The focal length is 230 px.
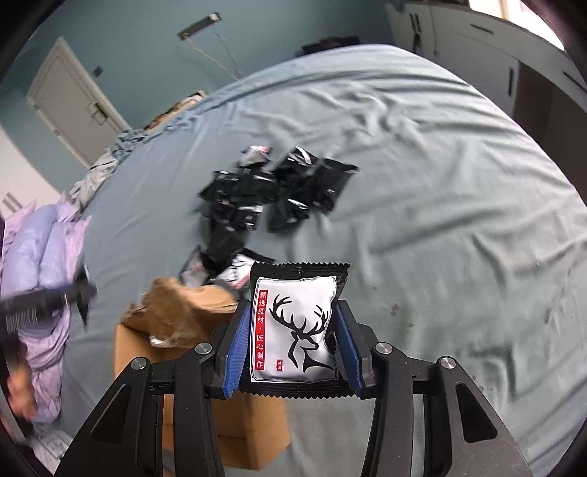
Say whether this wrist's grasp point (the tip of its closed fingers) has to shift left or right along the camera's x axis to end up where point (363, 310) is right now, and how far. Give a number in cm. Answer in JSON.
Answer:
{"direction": "right", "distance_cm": 6.6}

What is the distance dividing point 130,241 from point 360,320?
0.48m

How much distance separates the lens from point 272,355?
0.10 m

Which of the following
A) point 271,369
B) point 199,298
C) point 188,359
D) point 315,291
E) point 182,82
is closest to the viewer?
point 188,359

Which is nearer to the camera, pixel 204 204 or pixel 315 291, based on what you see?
pixel 315 291

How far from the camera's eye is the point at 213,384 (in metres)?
0.06

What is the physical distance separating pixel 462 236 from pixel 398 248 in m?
0.08

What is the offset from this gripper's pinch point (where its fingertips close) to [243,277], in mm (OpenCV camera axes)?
(-57, -4, 119)

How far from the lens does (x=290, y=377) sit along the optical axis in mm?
90

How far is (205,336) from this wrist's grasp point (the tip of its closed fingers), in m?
0.12

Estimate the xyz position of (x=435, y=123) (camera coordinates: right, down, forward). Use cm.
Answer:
(24.1, -21.3, 28.5)

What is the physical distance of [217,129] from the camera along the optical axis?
51.7 cm

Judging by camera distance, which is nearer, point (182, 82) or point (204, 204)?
point (204, 204)

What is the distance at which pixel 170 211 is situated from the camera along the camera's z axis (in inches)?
15.59

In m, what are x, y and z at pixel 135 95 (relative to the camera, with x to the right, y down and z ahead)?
(-1.358, -1.320, 1.256)

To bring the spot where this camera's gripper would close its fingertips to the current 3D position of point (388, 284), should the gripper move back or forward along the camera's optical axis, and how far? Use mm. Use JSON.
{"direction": "forward", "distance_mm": 81}

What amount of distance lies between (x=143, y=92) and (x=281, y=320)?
7.172ft

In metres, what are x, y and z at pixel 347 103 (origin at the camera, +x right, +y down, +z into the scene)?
(0.109, -0.295, 0.384)

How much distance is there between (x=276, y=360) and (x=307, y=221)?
0.667ft

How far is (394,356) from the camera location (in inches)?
2.73

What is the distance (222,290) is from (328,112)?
38.2cm

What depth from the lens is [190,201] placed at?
1.267ft

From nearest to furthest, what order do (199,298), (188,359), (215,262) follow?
(188,359), (199,298), (215,262)

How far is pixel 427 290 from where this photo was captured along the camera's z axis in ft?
0.63

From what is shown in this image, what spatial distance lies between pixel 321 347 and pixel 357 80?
58.4 centimetres

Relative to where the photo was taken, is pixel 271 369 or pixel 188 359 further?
pixel 271 369

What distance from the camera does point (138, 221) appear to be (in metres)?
0.43
